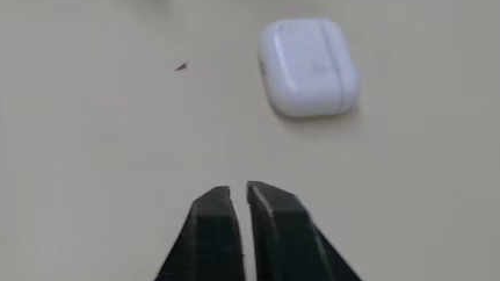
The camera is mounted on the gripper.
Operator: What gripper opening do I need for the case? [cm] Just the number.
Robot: 4.2
